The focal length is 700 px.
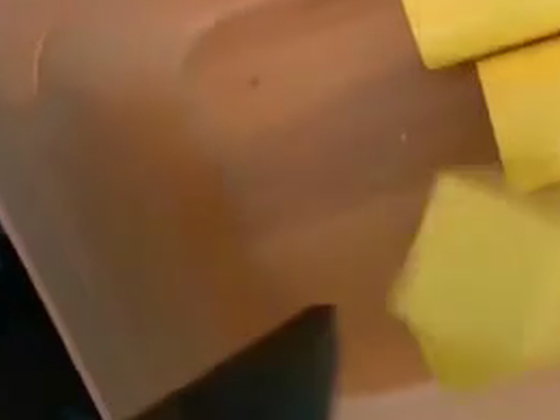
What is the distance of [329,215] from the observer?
0.187m

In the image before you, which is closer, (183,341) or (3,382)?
(3,382)

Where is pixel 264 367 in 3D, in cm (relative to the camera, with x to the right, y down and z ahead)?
(-0.1, 1.8, 8.3)

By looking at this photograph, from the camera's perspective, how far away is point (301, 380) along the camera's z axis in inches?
3.40

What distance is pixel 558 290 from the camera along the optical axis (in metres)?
0.145

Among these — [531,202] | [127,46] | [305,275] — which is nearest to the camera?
[531,202]

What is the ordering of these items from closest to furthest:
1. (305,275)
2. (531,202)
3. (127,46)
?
(531,202)
(127,46)
(305,275)

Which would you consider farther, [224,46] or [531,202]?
[224,46]

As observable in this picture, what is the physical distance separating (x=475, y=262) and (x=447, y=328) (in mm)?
18

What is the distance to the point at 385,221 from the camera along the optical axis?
184 mm

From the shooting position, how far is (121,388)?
0.496 ft

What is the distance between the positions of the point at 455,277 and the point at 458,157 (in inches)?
1.42

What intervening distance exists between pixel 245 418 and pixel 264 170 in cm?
12.1

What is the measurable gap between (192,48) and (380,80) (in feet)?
0.158

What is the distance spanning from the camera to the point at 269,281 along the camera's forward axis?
196mm

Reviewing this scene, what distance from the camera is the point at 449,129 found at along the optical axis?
0.566 feet

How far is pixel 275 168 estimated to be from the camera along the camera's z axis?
0.617 feet

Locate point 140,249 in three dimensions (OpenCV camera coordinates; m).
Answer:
(-0.032, 0.010, 0.176)

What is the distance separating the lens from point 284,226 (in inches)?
7.53

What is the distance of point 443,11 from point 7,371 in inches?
4.57

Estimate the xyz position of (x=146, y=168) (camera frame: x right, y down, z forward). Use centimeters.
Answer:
(-3.2, -1.0, 18.2)

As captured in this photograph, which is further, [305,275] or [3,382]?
[305,275]

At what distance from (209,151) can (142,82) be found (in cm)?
2.4
